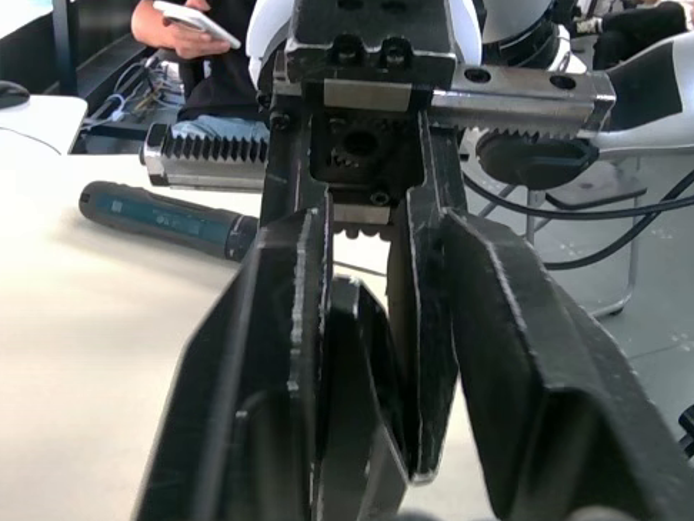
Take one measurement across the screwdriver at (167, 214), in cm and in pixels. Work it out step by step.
True size ≈ 3.2 cm
Edge pixels: (162, 238), (172, 198)
Apparent size = √((172 − 162)² + (238 − 198)²) = 41 px
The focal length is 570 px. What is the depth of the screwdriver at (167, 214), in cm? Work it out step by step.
Distance from the camera = focal length × true size ÷ apparent size = 570 × 3.2 ÷ 41 = 44.5 cm
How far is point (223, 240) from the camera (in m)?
0.43
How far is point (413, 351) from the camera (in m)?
0.09
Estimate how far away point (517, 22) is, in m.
0.28
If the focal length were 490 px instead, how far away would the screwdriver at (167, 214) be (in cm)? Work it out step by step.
Distance from the camera = focal length × true size ÷ apparent size = 490 × 3.2 ÷ 41 = 38.2 cm
